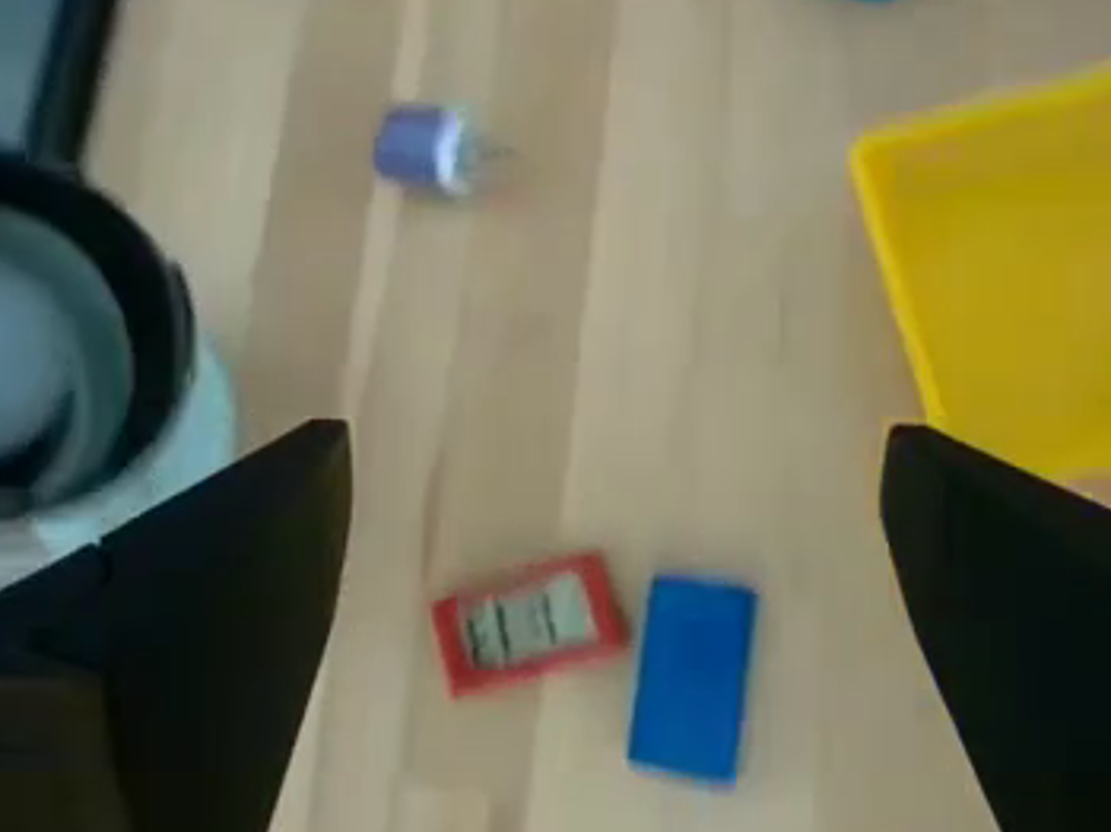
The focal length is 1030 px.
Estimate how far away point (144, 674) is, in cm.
6.2
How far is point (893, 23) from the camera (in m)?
0.387
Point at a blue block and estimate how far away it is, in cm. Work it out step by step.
Pixel: (687, 684)
Edge pixels: (681, 772), (705, 580)
Size in the image = √((705 - 681)² + (772 - 580)²) = 193 px
True size ≈ 6.0 cm
Distance from the camera = focal length × true size / size in the image = 1030 × 6.0 / 193 = 32.0 cm
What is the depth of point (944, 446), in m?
0.098
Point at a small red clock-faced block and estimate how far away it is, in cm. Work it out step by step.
Pixel: (531, 624)
Edge pixels: (438, 648), (612, 598)
Size in the image = √((612 - 438)² + (648 - 598)²) = 181 px
True size ≈ 6.3 cm
Distance from the camera = focal length × true size / size in the image = 1030 × 6.3 / 181 = 35.9 cm
